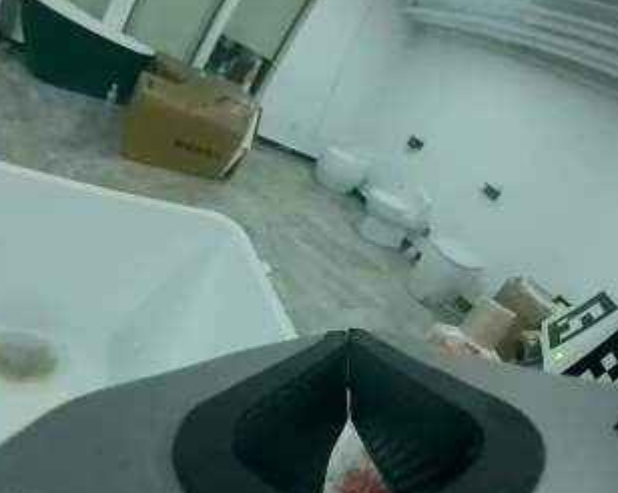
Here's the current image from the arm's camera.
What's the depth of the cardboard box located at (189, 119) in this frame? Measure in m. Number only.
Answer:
1.80
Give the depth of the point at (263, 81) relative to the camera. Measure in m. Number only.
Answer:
3.28
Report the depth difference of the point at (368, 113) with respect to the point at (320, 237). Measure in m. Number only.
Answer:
1.49
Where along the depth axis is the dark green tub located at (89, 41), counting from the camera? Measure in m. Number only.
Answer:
1.77
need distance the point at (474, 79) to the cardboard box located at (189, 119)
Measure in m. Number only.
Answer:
3.03
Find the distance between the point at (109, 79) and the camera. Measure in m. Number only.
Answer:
2.07
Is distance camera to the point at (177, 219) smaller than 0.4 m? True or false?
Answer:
false
